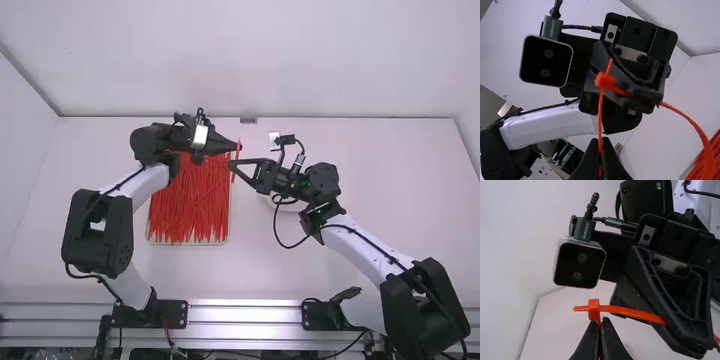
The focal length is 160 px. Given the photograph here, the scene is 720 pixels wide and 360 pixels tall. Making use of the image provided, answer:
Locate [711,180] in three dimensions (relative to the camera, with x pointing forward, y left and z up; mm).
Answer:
(271, -188, 151)

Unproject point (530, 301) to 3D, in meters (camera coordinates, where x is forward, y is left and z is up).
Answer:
(0.873, 0.375, -0.173)

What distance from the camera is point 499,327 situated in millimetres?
585

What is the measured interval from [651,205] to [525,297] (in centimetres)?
81.7

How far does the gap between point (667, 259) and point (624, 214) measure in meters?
0.113

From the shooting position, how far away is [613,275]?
167 millimetres

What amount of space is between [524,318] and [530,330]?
0.064 meters

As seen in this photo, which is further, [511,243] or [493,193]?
[511,243]

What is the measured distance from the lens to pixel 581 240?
0.467 feet

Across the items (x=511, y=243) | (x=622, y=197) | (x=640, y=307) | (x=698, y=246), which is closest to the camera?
(x=640, y=307)

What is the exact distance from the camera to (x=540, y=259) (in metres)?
0.899

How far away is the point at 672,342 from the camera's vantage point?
78 millimetres

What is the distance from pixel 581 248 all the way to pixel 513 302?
0.718m

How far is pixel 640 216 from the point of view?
20.4 cm

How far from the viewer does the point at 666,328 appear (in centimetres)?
8.5

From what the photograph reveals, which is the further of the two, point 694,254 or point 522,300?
point 522,300

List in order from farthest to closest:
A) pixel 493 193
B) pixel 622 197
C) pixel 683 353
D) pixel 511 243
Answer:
pixel 511 243
pixel 493 193
pixel 622 197
pixel 683 353

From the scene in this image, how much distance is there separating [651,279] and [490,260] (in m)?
0.777

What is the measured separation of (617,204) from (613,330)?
0.210 meters

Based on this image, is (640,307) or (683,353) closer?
(683,353)

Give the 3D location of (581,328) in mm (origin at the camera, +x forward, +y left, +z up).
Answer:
(621, 70, -224)

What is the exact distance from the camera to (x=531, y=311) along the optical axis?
0.847m

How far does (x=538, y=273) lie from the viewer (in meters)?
0.932
